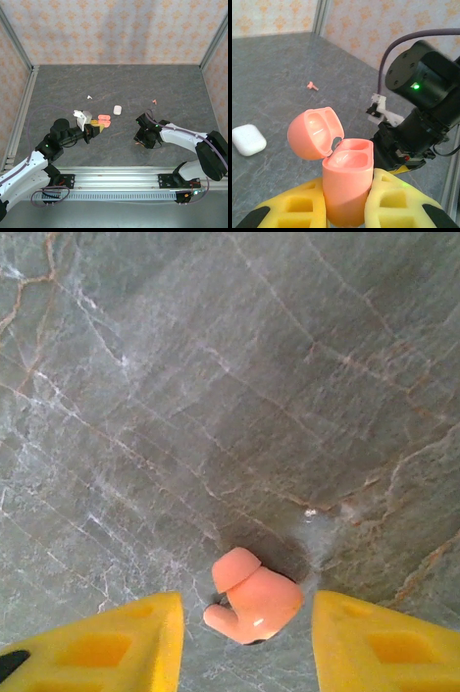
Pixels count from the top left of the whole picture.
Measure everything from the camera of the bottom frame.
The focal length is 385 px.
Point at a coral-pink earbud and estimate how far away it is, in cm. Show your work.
Pixel: (256, 600)
Edge pixels: (213, 577), (284, 626)
Apparent size = √((284 - 213)² + (626 - 577)²) = 86 px
Actual size ≈ 2.1 cm
Depth = focal length · actual size / apparent size = 385 · 2.1 / 86 = 9.4 cm
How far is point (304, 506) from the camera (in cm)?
8.7
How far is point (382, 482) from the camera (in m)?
0.079
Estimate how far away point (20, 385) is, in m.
0.097
